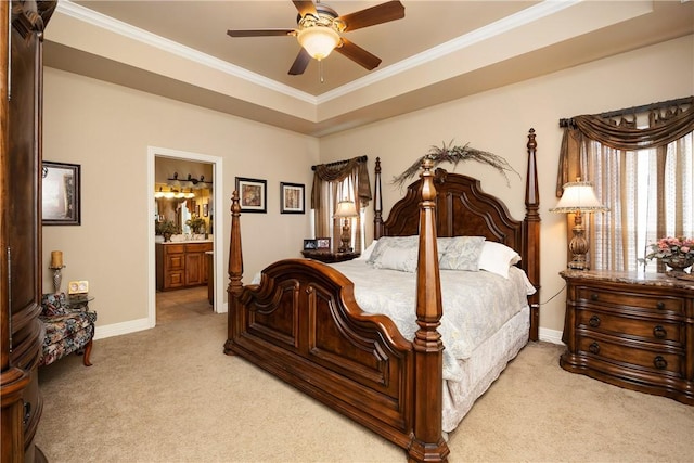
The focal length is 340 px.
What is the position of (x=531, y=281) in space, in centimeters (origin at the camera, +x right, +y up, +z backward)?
(186, -50, -342)

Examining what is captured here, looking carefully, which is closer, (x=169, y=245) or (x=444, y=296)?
(x=444, y=296)

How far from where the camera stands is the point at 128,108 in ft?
12.5

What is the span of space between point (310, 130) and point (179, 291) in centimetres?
383

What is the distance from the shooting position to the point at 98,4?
2895 mm

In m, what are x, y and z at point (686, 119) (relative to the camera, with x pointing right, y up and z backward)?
(2.63, 0.86, -2.63)

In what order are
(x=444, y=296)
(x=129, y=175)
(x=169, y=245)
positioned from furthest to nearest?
(x=169, y=245) → (x=129, y=175) → (x=444, y=296)

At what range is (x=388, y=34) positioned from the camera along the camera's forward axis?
3.30 m

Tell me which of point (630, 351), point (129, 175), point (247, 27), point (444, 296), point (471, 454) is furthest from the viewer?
point (129, 175)

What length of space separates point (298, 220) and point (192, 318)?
6.94 feet

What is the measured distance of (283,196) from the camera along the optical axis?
529cm

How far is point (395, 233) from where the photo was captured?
4.46 metres

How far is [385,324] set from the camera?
188 cm

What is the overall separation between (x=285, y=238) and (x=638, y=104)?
14.4ft

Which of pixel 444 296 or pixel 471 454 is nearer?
pixel 471 454

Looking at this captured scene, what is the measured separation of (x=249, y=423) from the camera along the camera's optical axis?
2045 millimetres

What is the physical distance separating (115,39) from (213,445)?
349cm

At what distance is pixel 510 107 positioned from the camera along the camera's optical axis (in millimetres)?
3662

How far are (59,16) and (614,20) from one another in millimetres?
4431

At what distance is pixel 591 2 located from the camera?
8.75 feet

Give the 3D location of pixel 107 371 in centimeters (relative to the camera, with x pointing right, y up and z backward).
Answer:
(-195, -114, -277)

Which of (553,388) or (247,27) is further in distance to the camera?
(247,27)

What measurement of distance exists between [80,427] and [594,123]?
4466 mm
